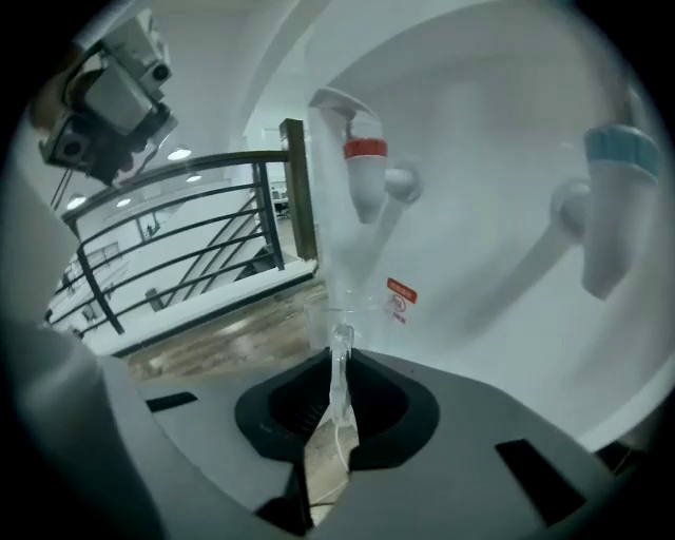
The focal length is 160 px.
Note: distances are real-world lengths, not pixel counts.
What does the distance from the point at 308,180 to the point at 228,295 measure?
41.68 inches

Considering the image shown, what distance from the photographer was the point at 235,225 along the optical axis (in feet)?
6.751

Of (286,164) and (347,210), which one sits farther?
(286,164)

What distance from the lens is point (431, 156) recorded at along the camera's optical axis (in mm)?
80

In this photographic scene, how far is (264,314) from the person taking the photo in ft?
3.113

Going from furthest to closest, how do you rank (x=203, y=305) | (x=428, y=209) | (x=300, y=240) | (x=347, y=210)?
(x=300, y=240)
(x=203, y=305)
(x=347, y=210)
(x=428, y=209)

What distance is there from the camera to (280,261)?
125.6 cm

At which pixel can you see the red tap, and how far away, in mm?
[364,174], 78 mm

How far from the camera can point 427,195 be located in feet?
0.308

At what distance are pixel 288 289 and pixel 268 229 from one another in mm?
485

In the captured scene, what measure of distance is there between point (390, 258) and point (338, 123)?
13.1cm

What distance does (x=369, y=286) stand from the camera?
0.172 metres

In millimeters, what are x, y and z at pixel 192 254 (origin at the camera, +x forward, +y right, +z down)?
(813, -967, -111)

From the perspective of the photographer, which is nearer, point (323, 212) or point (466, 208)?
point (466, 208)

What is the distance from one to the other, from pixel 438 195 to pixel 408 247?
0.152 ft

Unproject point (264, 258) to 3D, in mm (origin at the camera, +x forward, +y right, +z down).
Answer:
(1166, -598, -100)

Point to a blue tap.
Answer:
(617, 201)

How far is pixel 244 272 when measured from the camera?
2.254 m

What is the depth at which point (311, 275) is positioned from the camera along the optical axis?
1336 mm

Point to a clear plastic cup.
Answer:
(340, 317)
